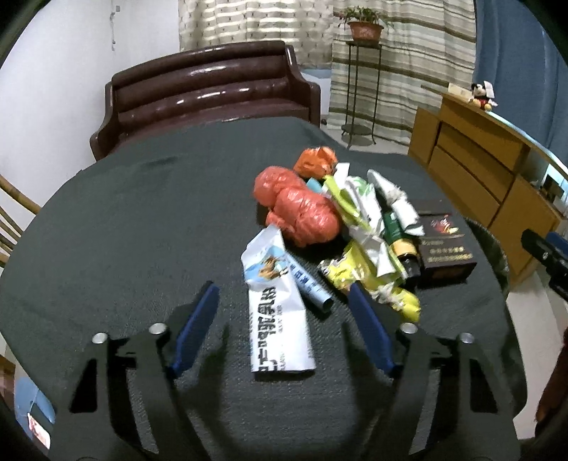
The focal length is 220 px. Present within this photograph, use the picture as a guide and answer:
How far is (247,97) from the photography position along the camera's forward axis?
67.20 inches

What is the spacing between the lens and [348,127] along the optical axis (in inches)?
68.15

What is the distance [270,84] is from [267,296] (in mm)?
2116

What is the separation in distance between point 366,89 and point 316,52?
0.652m

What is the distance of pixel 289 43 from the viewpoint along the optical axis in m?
1.590

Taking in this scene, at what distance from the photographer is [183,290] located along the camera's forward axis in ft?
0.484

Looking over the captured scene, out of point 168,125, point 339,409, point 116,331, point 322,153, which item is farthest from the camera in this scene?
point 168,125

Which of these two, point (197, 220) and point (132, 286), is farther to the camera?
point (197, 220)

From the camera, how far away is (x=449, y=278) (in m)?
0.137

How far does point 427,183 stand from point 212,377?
12.34 inches

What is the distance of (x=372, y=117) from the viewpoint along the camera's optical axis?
1.747m

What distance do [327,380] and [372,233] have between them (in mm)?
100

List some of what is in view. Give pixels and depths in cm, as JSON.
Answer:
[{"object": "brown leather sofa", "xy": [209, 92], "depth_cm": 161.5}, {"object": "dark carton", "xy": [443, 244], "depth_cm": 13.7}, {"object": "red plastic bag", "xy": [302, 209], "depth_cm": 15.6}, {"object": "white-and-blue sachet", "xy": [279, 312], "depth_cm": 12.3}, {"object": "dark-clothed table", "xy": [124, 227], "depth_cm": 20.0}]

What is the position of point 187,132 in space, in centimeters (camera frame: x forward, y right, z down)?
(45.4, -23.5, -23.2)

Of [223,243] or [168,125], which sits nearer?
[223,243]

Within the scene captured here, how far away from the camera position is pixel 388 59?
1.344m

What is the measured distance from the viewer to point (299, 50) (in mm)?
1647

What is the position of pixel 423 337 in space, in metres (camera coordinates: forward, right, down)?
(0.062, 0.052, 0.040)
